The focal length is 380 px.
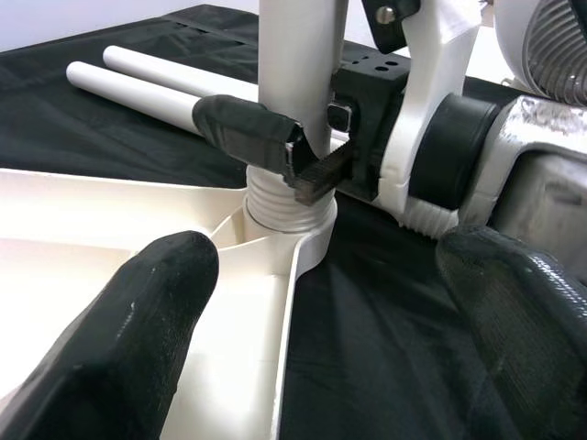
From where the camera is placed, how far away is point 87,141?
31.1cm

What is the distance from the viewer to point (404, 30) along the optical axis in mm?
127

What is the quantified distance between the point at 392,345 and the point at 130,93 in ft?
0.975

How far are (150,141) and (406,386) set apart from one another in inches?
10.24

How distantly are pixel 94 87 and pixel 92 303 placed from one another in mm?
352

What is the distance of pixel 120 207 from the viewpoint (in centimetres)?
23.1

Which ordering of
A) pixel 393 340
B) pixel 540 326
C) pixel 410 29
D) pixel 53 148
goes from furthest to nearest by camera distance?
1. pixel 53 148
2. pixel 393 340
3. pixel 410 29
4. pixel 540 326

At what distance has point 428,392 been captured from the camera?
17.0cm

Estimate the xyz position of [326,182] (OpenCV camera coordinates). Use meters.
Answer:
(0.014, -0.015, 0.154)

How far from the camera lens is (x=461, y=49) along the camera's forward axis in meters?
0.128

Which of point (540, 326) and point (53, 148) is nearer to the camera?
point (540, 326)

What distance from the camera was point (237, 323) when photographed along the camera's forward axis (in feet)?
0.629

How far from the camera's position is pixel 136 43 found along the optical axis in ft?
1.657

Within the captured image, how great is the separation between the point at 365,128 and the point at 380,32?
35 millimetres

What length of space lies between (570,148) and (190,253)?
11.2 centimetres

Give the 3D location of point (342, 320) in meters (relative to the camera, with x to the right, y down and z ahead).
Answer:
(0.026, 0.053, 0.197)

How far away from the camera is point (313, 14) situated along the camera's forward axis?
140 mm

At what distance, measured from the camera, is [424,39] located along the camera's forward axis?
0.407 feet

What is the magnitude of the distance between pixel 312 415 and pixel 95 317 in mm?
127

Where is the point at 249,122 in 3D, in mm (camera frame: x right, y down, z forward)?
(-18, -40, 155)

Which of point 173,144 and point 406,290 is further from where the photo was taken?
point 173,144

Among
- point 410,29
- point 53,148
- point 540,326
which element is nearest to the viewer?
point 540,326

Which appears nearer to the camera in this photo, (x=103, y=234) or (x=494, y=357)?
(x=494, y=357)
